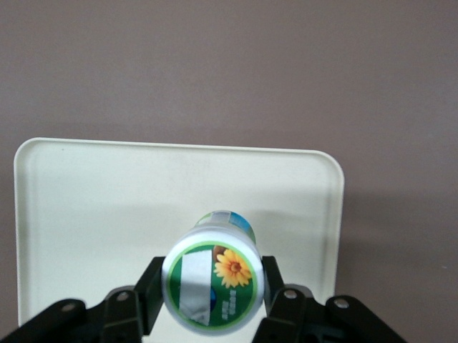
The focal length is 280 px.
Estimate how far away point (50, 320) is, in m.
0.09
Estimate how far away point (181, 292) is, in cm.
13.6
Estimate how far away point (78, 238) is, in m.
0.34
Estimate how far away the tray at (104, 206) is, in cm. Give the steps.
True size ≈ 39.5 cm
Edge pixels: (16, 231), (339, 221)
Apparent size = sqrt((339 - 16)^2 + (231 - 221)^2) = 323 px
Depth = focal length * true size / apparent size = 280 * 39.5 / 323 = 34.2 cm
